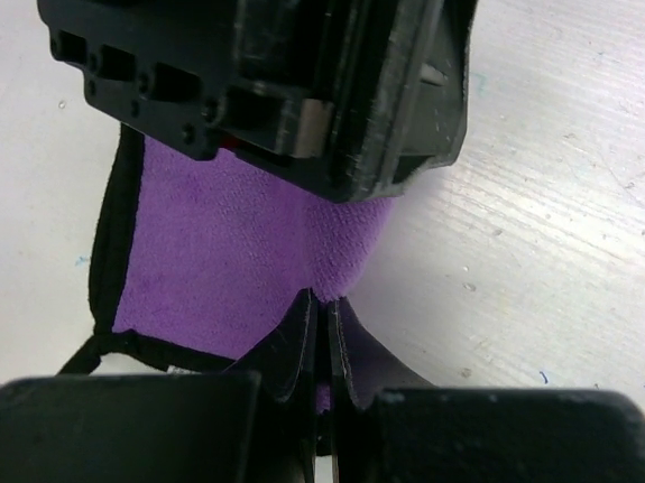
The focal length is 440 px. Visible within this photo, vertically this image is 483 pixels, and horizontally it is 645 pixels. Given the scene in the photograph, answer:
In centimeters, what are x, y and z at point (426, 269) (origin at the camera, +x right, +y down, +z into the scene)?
(4.4, 1.2, 18.6)

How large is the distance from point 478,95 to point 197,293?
144mm

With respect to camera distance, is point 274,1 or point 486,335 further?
point 486,335

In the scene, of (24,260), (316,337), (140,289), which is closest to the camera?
(316,337)

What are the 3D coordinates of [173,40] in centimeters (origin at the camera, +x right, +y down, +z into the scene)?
(-2.3, -3.2, 7.0)

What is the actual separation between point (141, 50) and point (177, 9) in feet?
0.040

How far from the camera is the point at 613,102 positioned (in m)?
0.172

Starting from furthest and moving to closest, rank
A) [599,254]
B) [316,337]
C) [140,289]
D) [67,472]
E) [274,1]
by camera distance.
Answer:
[140,289]
[599,254]
[316,337]
[274,1]
[67,472]

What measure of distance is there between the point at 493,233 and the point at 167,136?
0.141 metres

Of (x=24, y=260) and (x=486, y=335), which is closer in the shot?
(x=486, y=335)

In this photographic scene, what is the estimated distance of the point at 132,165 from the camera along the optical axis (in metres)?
0.204

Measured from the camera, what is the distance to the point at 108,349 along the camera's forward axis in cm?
20.5

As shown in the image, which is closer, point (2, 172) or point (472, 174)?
point (472, 174)

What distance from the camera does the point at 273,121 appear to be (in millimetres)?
66

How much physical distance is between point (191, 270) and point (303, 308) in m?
0.085

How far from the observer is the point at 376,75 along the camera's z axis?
0.218ft

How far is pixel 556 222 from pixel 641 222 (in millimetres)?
31

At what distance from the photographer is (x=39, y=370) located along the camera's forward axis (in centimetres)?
22.4

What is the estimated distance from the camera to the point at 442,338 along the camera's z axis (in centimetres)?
18.4

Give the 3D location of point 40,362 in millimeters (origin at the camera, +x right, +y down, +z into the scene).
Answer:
(-144, 62, 224)

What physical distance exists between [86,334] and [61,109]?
11.5cm

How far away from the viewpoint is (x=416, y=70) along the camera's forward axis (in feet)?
0.238

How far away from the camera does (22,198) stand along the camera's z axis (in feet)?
0.749
